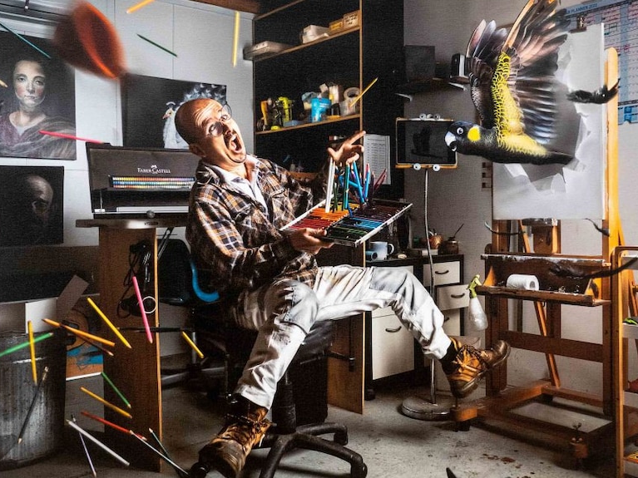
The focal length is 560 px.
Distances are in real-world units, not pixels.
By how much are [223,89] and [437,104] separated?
1422 mm

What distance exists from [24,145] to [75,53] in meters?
0.78

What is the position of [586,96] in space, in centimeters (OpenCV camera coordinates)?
(95, -51, 200)

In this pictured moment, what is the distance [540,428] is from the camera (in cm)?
209

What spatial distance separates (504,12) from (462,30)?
0.25 meters

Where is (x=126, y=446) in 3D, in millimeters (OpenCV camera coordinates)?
(-702, 756, 2054)

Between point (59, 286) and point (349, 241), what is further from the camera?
point (59, 286)

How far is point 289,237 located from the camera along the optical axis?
5.48 ft

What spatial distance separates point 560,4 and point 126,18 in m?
2.17

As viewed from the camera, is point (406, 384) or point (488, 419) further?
point (406, 384)

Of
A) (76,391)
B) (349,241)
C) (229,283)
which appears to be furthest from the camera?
(76,391)

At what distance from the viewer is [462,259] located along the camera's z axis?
2.89 metres

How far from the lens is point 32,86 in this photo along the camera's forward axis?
9.45 ft

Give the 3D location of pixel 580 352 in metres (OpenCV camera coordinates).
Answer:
(1.01, 0.44, 2.17)

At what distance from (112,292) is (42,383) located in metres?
0.41

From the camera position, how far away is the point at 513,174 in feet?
7.22

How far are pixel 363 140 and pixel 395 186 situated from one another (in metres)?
0.41

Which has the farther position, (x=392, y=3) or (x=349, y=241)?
(x=392, y=3)

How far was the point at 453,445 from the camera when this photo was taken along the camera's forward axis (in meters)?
2.11

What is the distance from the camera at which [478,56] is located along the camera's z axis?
2.19m

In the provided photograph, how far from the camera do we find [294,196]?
2.17 meters

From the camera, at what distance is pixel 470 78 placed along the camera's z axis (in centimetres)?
225

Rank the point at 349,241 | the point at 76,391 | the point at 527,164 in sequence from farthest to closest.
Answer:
the point at 76,391 → the point at 527,164 → the point at 349,241
